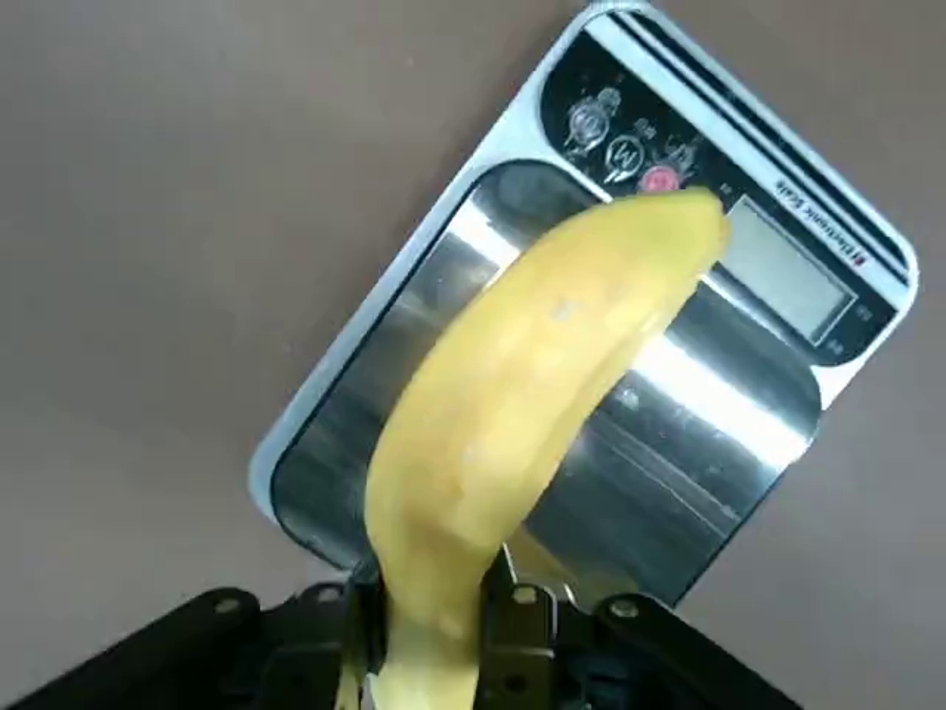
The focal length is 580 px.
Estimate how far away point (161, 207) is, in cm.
19.6
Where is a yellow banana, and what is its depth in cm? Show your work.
Location: (519, 429)
Endpoints: (389, 637), (630, 199)
Apparent span = √((630 - 389)² + (637 - 199)²) = 500 px
Actual span ≈ 11.4 cm
Depth = focal length × actual span / apparent span = 580 × 11.4 / 500 = 13.2 cm
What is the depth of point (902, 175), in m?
0.204
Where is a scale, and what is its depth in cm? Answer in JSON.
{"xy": [767, 268], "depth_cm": 18.2}
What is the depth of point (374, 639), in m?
0.125
